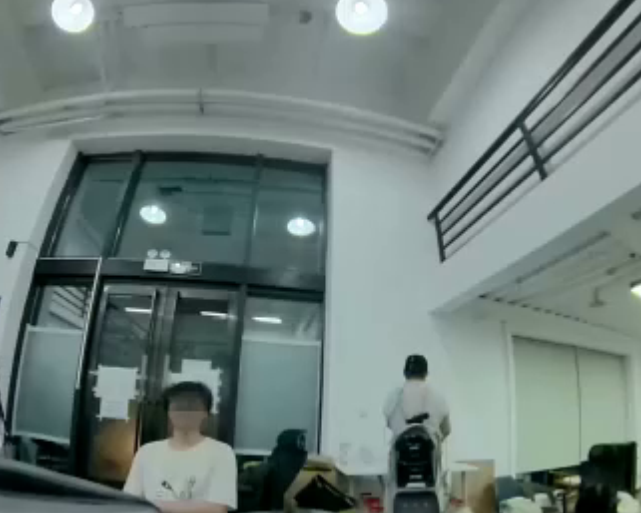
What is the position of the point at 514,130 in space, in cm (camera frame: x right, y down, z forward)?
(176.1, -126.0, 266.0)

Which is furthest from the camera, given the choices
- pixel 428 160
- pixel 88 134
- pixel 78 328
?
pixel 428 160

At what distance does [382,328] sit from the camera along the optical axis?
3.115 m

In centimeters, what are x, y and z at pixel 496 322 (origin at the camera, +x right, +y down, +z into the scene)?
(224.6, 71.5, 353.6)

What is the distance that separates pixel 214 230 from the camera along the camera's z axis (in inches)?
139.27

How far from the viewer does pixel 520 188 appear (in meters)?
2.600

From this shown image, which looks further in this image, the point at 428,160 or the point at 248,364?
the point at 428,160

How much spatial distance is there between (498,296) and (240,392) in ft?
10.619

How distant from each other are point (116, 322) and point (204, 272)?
1104 millimetres

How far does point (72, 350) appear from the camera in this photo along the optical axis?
251.8cm

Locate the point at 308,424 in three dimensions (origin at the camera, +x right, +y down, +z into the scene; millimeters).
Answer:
(-108, 1697, 2748)

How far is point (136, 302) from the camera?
9.591 feet

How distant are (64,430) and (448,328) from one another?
438.2 cm

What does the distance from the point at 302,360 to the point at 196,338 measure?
3.794ft

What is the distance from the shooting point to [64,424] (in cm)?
213.4

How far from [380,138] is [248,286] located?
2724 mm

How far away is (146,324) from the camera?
2.838 m

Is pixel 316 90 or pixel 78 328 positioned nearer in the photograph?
pixel 78 328

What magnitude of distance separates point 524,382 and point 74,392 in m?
5.399

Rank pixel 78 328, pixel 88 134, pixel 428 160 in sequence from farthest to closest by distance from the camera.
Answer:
pixel 428 160, pixel 88 134, pixel 78 328

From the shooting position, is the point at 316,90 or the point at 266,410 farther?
the point at 316,90

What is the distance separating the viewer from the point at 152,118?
12.238 feet

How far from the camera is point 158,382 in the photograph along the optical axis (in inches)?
101.63
